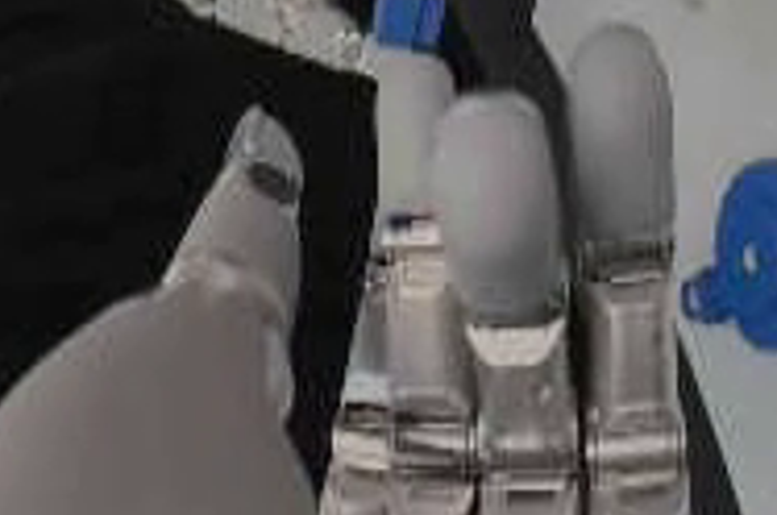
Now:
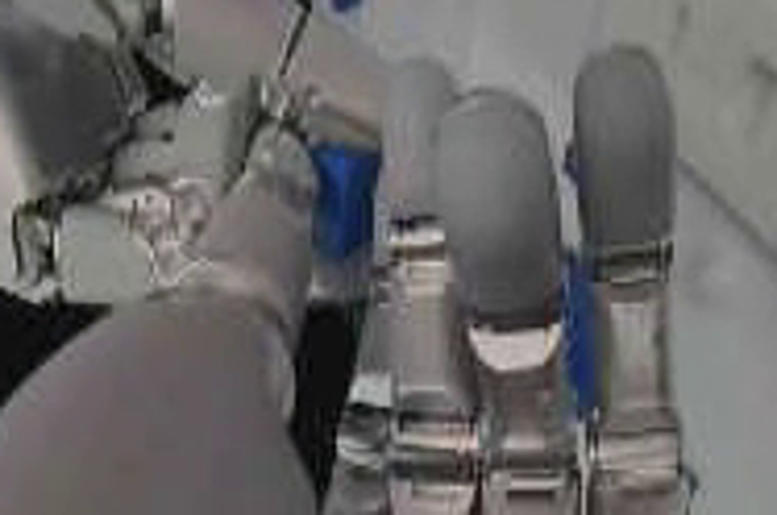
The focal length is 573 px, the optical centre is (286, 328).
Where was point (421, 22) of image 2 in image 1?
out of view
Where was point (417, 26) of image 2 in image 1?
out of view
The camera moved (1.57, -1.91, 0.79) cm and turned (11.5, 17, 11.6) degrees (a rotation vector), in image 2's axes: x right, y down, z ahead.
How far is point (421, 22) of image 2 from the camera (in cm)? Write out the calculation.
Match in image 1: out of view, so can't triangulate
Depth: about 23.3 cm
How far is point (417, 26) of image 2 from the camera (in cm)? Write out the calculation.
Match in image 1: out of view, so can't triangulate
Depth: about 23.6 cm
